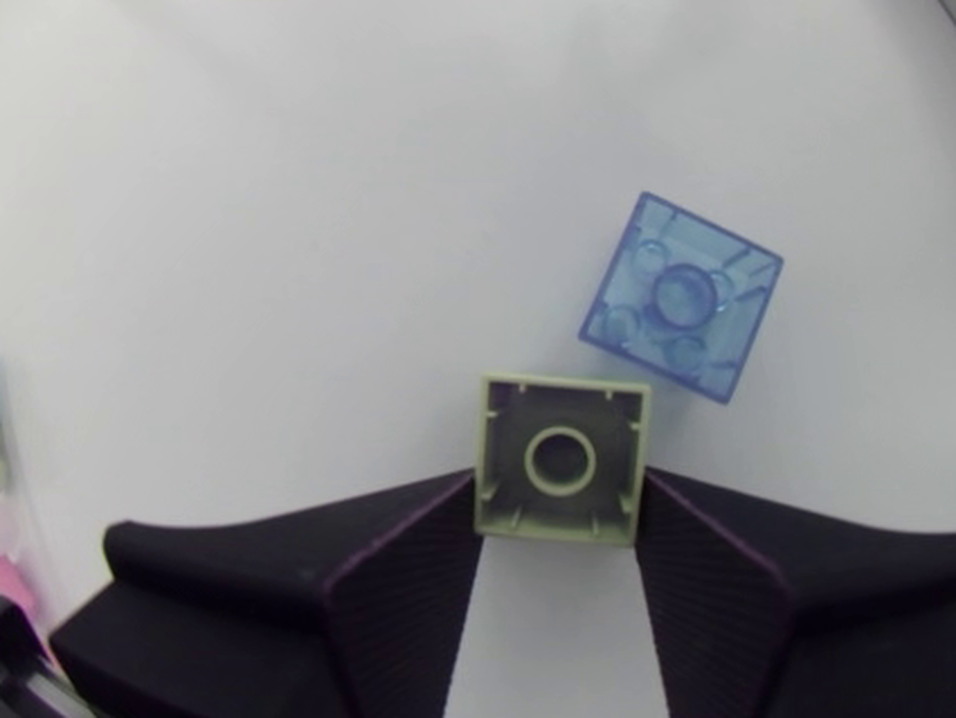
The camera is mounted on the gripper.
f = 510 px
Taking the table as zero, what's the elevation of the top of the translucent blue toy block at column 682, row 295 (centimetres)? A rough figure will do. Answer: 2
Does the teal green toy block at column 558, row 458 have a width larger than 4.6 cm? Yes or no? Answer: No
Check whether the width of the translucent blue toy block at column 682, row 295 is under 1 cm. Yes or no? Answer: No
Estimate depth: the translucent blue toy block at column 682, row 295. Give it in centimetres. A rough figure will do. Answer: 9
